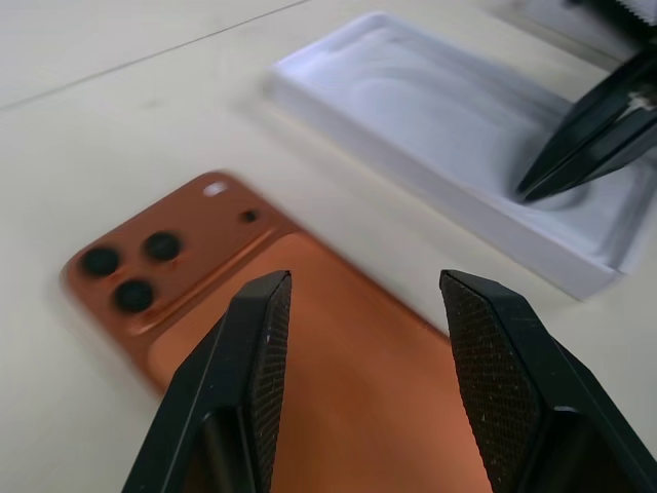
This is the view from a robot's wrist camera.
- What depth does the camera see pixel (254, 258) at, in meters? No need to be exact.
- Pixel (254, 258) is at a depth of 0.16 m.
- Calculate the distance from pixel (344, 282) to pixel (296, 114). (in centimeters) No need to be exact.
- Measured in 3D, the distance from pixel (344, 282) to pixel (296, 114) is 12 cm.
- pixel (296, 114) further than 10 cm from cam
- Yes.
